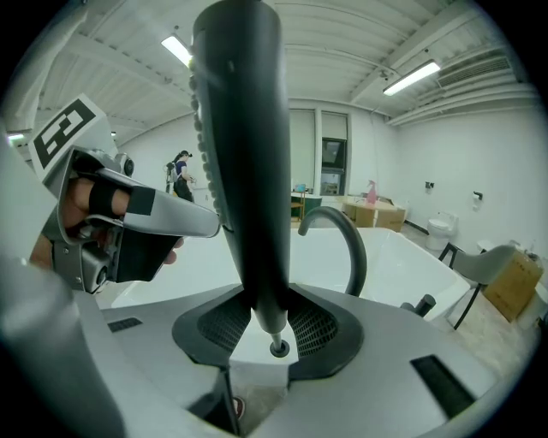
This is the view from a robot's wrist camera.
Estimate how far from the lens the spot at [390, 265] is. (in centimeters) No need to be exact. 67 cm
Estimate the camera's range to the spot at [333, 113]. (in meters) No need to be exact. 2.38 m
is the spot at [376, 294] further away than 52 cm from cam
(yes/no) yes
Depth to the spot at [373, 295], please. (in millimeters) 710 mm
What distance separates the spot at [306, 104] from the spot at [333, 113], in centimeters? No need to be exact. 70 cm
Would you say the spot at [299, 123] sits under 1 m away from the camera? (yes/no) no
